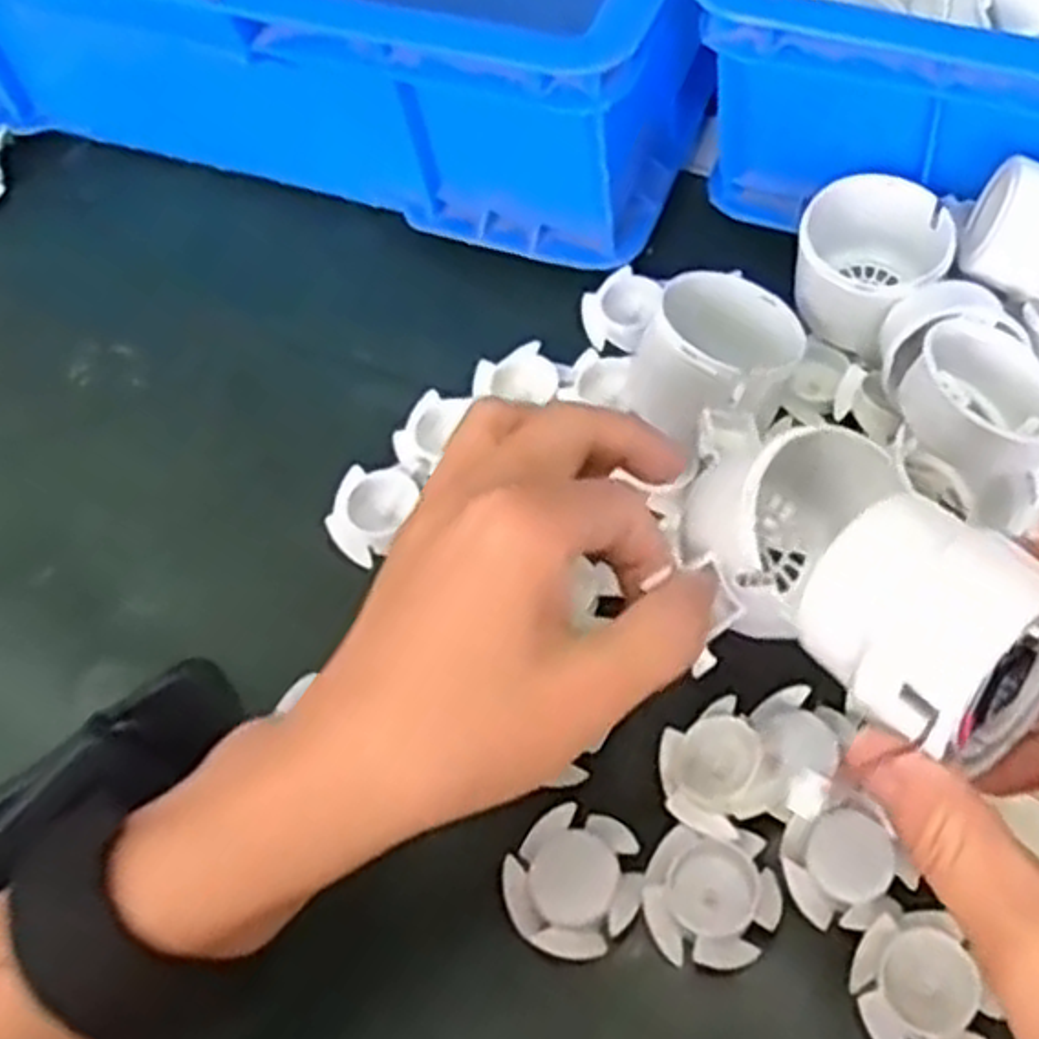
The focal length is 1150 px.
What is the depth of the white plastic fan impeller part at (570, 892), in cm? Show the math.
Opposite edges: (570, 801), (570, 962)
Real size ≈ 4.9 cm
Size in the image = 962 − 801 = 161 px
Distance from the camera = focal length × real size / size in the image = 1150 × 4.9 / 161 = 35.0 cm
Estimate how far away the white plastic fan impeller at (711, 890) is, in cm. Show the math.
Opposite edges: (712, 836), (712, 971)
Real size ≈ 4.1 cm
Size in the image = 971 − 836 = 135 px
Distance from the camera = focal length × real size / size in the image = 1150 × 4.1 / 135 = 34.9 cm
